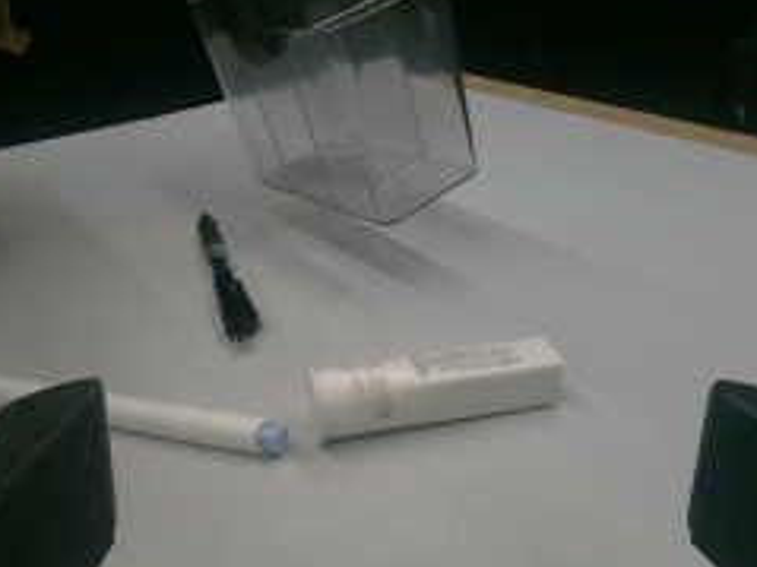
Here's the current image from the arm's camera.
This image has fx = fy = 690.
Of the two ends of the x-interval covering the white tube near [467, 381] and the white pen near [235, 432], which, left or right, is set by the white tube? right
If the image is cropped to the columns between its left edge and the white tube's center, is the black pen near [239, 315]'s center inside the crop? yes
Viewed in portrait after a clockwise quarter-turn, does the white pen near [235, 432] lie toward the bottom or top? top
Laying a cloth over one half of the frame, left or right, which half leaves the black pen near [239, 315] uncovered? right
